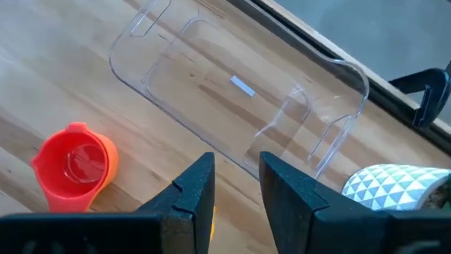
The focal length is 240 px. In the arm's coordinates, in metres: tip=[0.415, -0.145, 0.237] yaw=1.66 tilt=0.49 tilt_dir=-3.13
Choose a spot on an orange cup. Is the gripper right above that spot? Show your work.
Orange cup: pixel (75, 161)
Where the gripper would land: (217, 154)
Offset right in the picture: about -0.187 m
Offset up in the picture: about -0.009 m
Picture right, in the arm's axes = (cos(yaw), sin(yaw)) = (cos(1.66), sin(1.66)) = (-0.089, 0.996)
Picture up, in the arm's axes = (-sin(yaw), cos(yaw)) = (-0.996, -0.089)
Move = offset right * picture right + offset up * picture up = -0.187 * (-0.089, 0.996) + (-0.009) * (-0.996, -0.089) = (0.026, -0.185) m
Goal = tip + move = (0.415, -0.145) + (0.026, -0.185) = (0.441, -0.330) m
Distance to move = sqrt(0.026^2 + (-0.185)^2) = 0.187 m
Lined up (within 0.02 m)? 0.187 >= 0.02, so no
